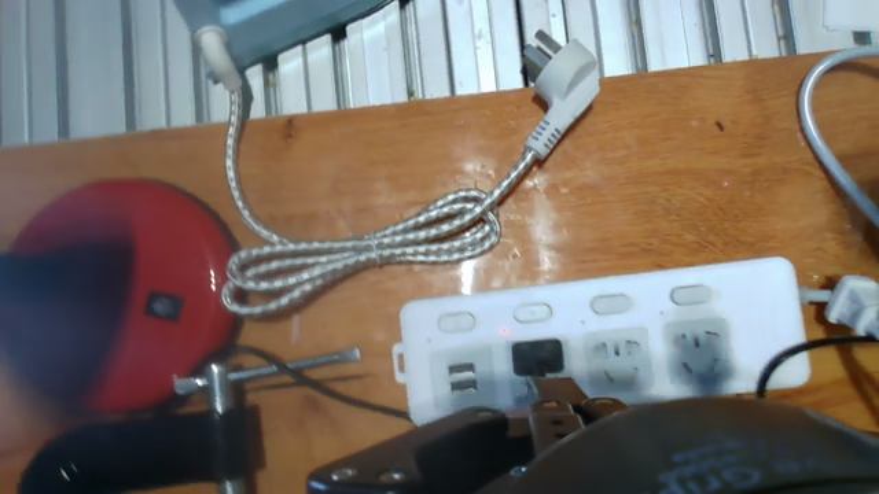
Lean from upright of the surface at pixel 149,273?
89 deg
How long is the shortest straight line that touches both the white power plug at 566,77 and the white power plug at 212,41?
16.3 cm
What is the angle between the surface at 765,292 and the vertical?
87 deg
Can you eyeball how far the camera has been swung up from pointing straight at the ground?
8 deg
